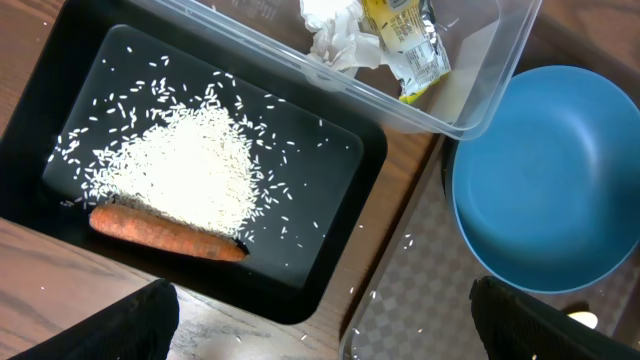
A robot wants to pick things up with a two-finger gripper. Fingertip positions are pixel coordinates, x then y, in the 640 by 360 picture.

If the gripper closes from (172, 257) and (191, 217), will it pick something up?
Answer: Yes

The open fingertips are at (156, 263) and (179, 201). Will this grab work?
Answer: No

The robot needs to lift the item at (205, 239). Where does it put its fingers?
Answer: [[171, 254], [179, 214]]

